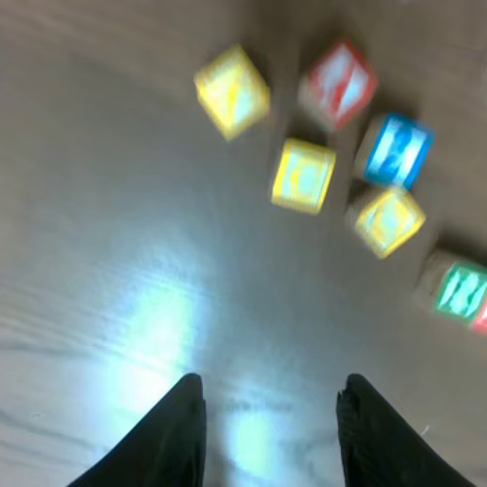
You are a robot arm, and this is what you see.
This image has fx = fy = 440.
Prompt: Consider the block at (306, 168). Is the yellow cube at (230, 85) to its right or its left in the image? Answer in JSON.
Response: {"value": "left"}

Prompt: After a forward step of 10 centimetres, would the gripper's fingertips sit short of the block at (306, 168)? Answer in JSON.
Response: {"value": true}

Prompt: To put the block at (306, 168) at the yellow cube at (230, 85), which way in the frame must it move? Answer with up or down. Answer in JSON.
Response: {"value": "up"}

